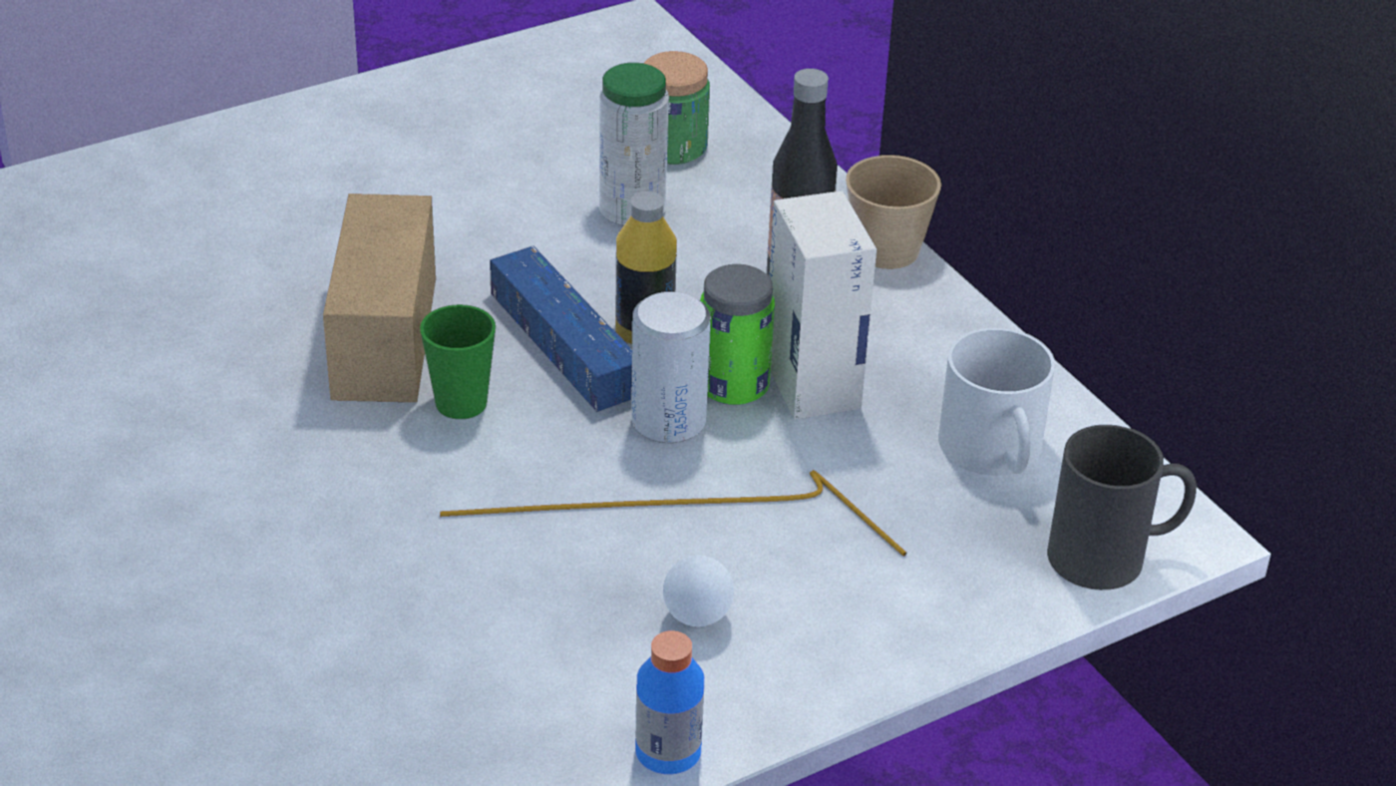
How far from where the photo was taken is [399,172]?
7.793 ft

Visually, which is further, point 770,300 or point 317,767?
point 770,300

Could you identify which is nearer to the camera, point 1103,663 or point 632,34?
point 632,34

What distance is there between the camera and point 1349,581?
8.051 ft

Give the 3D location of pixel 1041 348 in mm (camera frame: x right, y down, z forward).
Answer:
(298, -38, 2035)

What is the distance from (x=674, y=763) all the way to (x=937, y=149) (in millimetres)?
1320

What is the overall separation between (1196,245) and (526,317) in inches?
30.61

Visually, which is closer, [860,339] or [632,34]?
[860,339]

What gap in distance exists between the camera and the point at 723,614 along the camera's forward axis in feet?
6.123

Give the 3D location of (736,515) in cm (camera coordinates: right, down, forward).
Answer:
(3.3, 10.3, 198.8)

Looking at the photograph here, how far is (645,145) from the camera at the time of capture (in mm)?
2248

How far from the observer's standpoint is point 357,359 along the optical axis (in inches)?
81.11

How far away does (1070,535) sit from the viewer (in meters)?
1.910

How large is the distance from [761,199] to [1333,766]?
2.960 feet

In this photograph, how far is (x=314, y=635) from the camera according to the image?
1863 mm

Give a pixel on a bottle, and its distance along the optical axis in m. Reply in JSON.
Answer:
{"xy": [643, 259], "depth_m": 2.103}

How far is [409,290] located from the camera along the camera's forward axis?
6.755 feet

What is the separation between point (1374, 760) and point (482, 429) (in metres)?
1.077
